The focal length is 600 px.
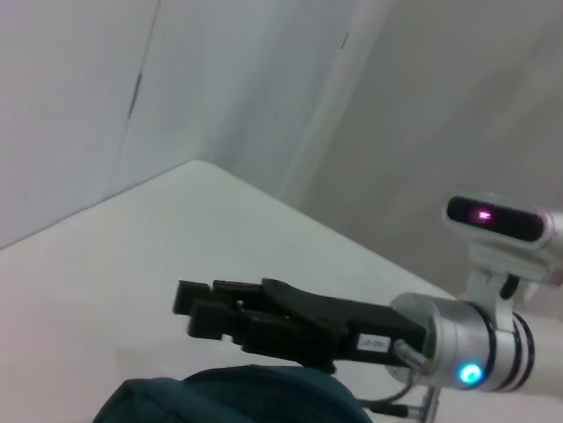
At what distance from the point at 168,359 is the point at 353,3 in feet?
2.743

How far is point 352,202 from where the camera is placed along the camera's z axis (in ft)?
5.302

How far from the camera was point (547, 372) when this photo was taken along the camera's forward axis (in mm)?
447

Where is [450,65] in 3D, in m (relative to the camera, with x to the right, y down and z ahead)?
(0.399, -0.347, 1.443)

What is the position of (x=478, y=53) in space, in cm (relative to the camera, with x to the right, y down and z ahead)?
(45.9, -36.8, 142.1)

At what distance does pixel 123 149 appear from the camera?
64.1cm

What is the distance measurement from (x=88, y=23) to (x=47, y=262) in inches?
8.59

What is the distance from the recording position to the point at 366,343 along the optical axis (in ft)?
1.322

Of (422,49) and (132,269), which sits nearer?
(132,269)

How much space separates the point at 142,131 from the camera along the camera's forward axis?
25.82 inches

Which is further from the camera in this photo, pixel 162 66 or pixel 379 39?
pixel 379 39

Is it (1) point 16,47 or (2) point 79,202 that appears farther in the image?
(2) point 79,202

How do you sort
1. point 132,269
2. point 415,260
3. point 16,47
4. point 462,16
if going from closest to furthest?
1. point 16,47
2. point 132,269
3. point 462,16
4. point 415,260

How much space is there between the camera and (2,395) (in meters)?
0.418

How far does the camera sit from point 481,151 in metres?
1.494

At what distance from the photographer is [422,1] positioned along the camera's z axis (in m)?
1.408

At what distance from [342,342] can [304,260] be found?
333 mm

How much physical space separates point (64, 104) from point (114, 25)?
0.079 metres

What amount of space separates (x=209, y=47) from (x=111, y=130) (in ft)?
0.555

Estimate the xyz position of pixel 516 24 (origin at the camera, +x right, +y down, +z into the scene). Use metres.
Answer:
(0.530, -0.424, 1.383)

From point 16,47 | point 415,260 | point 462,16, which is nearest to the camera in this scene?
point 16,47

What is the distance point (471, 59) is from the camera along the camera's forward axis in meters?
1.428

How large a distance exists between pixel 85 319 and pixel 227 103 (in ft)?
1.358
